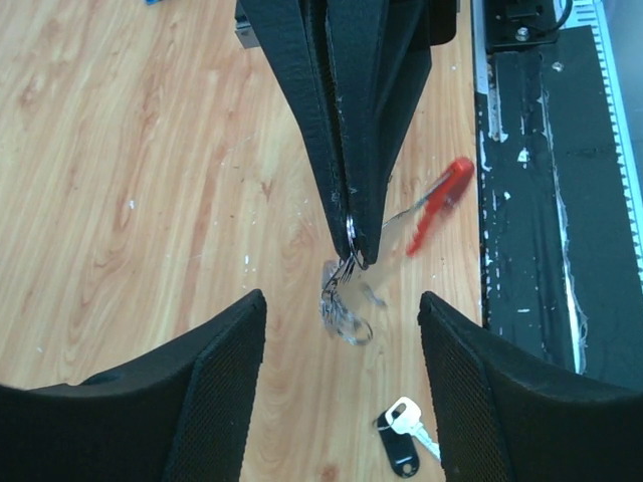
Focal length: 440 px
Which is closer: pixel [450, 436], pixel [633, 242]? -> pixel [450, 436]
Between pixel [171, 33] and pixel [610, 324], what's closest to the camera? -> pixel [610, 324]
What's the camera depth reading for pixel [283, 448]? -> 0.341 meters
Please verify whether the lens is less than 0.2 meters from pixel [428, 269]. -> no
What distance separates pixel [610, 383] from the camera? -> 0.304 meters
